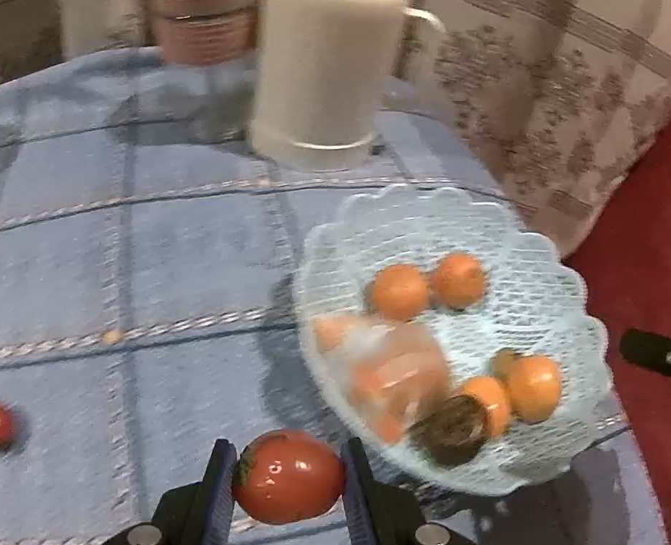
the dark brown fruit seen at column 452, row 433 z distance from camera (millimetres) = 216
depth reading for the white lattice fruit basket seen at column 546, row 267 (millimetres) = 317
the red tomato seen at column 289, row 476 compared to the lidded jar seen at column 206, row 6, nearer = red tomato
pixel column 167, row 195 vs pixel column 146, row 133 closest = pixel column 167, row 195
the white thermos jug seen at column 329, row 35 depth value (millimetres) = 305
camera-to-pixel column 103, row 240 distance (millimetres) = 303
farther from lens, pixel column 275, row 78 or pixel column 0, row 371 = pixel column 275, row 78
